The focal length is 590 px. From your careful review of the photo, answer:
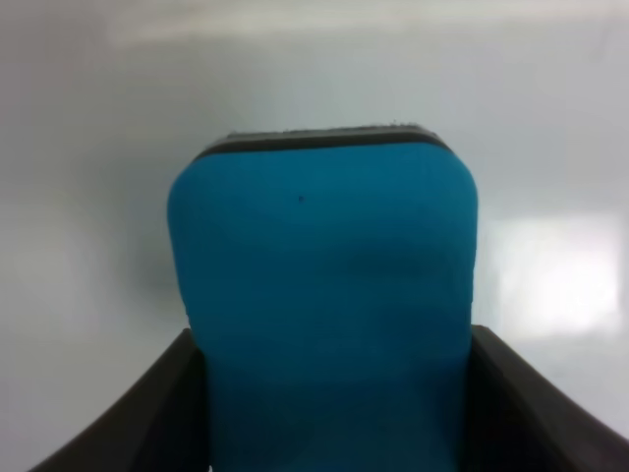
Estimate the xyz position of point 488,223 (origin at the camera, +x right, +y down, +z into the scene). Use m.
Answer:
(0.068, -0.006, 0.228)

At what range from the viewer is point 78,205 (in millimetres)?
229

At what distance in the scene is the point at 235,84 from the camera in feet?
0.724

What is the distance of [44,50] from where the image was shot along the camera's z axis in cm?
22.0

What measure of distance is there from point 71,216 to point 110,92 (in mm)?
50

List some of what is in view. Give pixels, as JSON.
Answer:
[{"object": "eraser", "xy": [324, 306]}]

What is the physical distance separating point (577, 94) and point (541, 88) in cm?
1.4

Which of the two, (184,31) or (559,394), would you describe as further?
(184,31)

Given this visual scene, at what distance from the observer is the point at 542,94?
0.220m

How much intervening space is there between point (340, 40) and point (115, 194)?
103 millimetres

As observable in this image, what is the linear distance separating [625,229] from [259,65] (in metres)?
0.151

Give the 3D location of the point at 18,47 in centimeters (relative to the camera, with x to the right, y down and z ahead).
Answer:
(-10.8, -7.1, 22.0)

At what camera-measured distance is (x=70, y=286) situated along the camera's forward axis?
0.769ft

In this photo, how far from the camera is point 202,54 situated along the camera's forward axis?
219 mm

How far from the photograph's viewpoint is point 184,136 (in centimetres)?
22.4

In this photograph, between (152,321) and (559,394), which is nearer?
(559,394)

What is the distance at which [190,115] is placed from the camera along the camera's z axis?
8.77 inches
